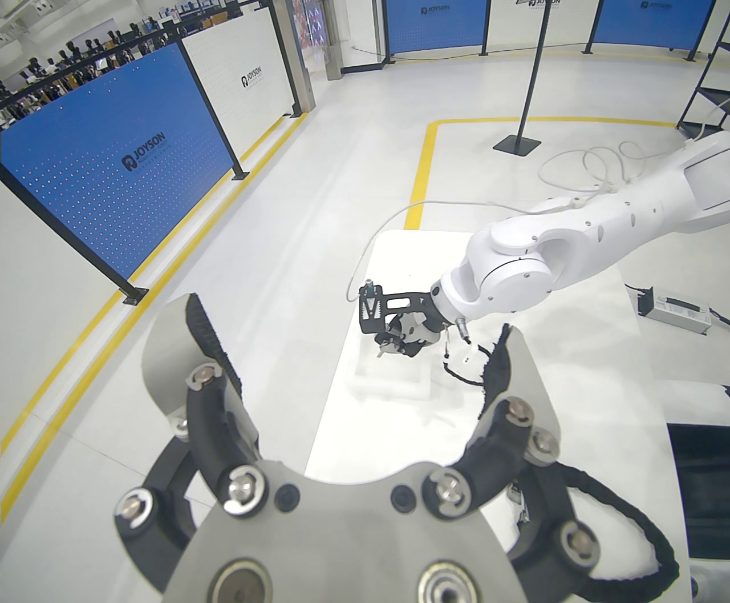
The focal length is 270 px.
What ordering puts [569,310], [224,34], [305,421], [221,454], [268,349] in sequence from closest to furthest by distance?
[221,454] → [569,310] → [305,421] → [268,349] → [224,34]

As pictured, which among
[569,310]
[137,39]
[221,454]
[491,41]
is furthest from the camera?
[491,41]

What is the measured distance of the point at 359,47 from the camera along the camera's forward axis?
394.4cm

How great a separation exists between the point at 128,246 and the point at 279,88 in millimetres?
2527

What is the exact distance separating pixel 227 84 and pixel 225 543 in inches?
125.30

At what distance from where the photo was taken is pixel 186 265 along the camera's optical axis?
6.392 feet

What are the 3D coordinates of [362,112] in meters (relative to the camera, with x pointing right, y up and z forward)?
(0.156, 2.269, 3.123)

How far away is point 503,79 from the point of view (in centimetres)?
305.8

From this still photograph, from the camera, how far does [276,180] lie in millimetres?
2462

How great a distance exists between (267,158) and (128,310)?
1988 millimetres

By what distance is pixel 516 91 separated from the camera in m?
2.805

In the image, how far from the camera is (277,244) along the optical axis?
6.175 ft

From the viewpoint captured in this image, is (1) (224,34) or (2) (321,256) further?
(1) (224,34)

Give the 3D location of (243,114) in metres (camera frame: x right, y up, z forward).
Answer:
(-1.023, 1.849, 2.552)

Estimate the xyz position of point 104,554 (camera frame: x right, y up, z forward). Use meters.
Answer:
(-0.933, -0.945, 0.912)

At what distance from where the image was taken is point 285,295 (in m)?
1.584

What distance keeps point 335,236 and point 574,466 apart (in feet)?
5.426

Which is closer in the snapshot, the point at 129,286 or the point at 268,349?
the point at 268,349

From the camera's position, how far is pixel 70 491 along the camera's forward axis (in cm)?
108.0

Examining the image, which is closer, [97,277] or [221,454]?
[221,454]

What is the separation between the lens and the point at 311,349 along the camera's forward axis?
52.47 inches

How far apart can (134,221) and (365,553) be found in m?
2.307

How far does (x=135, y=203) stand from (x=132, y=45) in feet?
3.201
